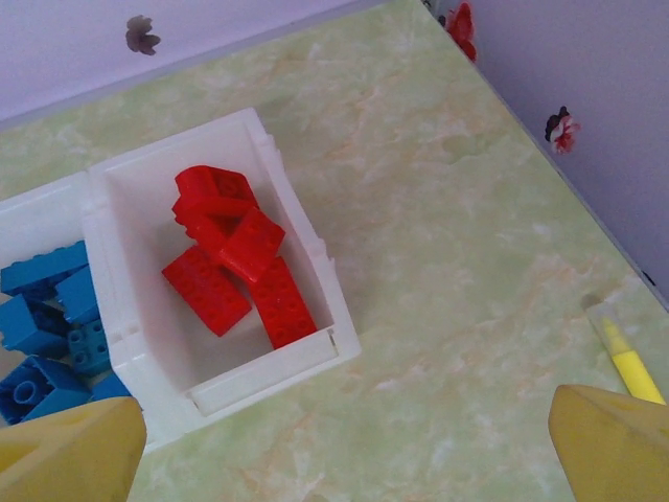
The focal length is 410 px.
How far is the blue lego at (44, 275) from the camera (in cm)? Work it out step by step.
Real size ≈ 3.3 cm
Edge pixels: (38, 255), (52, 297)
Apparent size = √((52 - 38)² + (297 - 255)²) = 44 px
Depth = focal length × real size / apparent size = 410 × 3.3 / 44 = 30.8 cm
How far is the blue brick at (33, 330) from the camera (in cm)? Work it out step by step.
Real size ≈ 3.4 cm
Edge pixels: (30, 354), (37, 302)
Apparent size = √((37 - 30)² + (354 - 302)²) = 52 px
Depth = focal length × real size / apparent size = 410 × 3.4 / 52 = 26.8 cm
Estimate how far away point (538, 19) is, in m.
0.354
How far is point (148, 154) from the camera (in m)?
0.275
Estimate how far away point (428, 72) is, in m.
0.399
